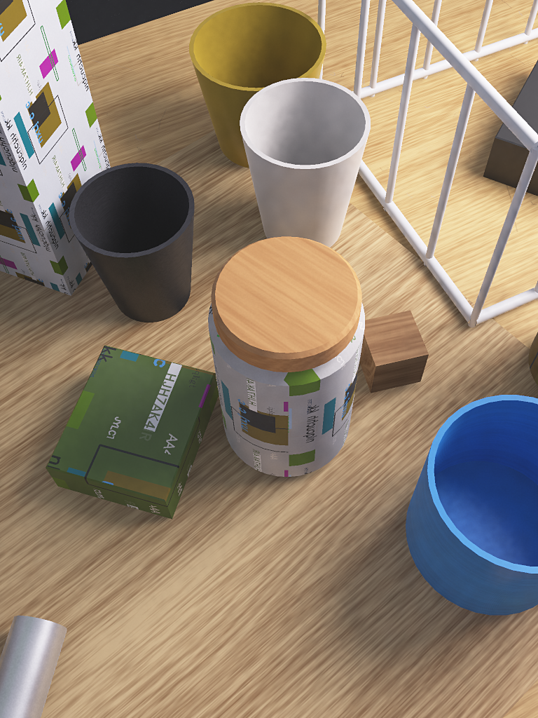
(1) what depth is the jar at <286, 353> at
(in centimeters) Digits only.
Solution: 32.8
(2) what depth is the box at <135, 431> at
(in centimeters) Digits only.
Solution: 42.4
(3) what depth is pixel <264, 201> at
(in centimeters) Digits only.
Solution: 48.3
